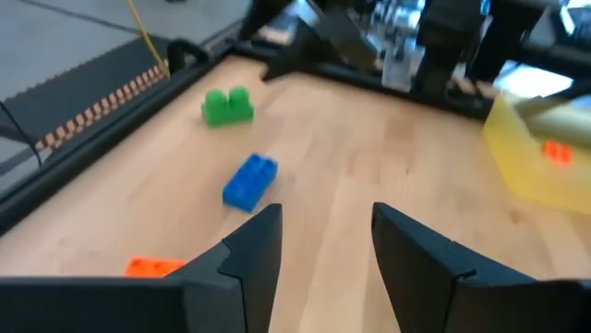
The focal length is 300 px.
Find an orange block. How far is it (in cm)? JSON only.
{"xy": [144, 266], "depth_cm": 22.1}
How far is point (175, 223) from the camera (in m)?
0.28
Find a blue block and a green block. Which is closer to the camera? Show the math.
Blue block: at (245, 189), depth ≈ 29.4 cm
Green block: at (224, 111), depth ≈ 38.7 cm
Comparison: 29.4 < 38.7
Closer to the camera: blue block
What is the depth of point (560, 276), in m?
0.29
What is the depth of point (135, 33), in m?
2.53
